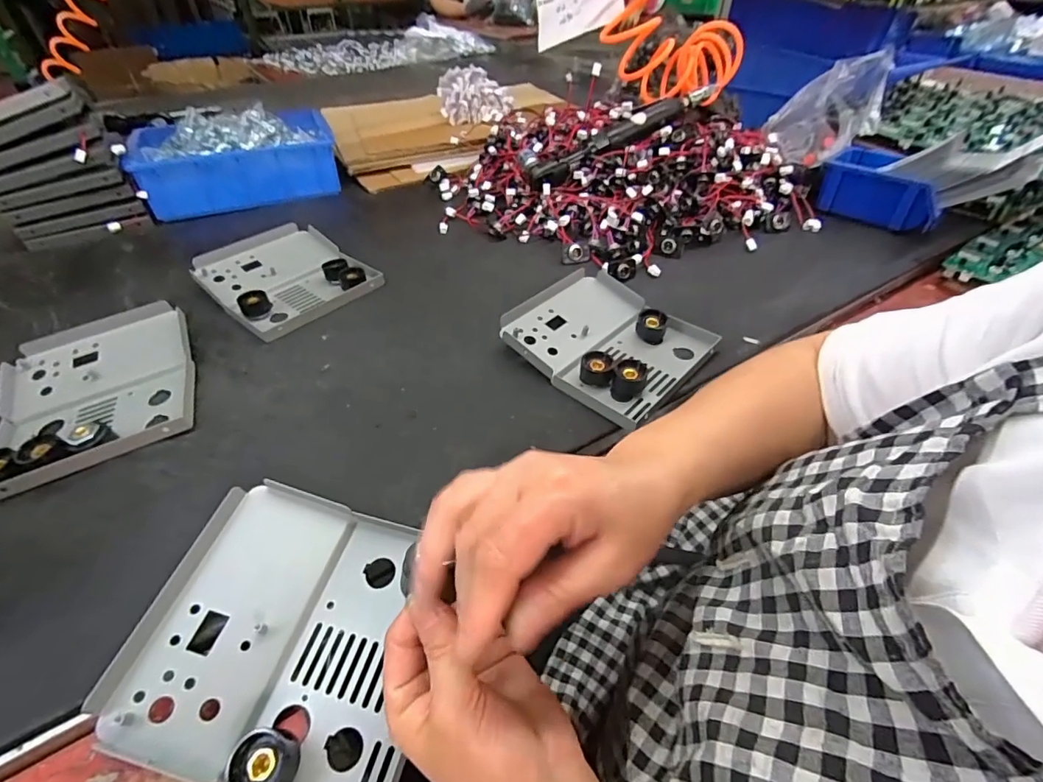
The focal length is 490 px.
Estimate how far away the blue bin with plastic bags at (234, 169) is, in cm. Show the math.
Edges: (122, 169), (333, 139)
Real size ≈ 34.4 cm
Size in the image = sqrt((333 - 122)^2 + (169 - 139)^2) = 213 px
Depth = focal length * real size / size in the image = 490 * 34.4 / 213 = 79.1 cm
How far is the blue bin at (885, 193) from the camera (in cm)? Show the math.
Edges: (821, 178), (941, 212)
Real size ≈ 18.0 cm
Size in the image = sqrt((941 - 821)^2 + (212 - 178)^2) = 125 px
Depth = focal length * real size / size in the image = 490 * 18.0 / 125 = 70.6 cm
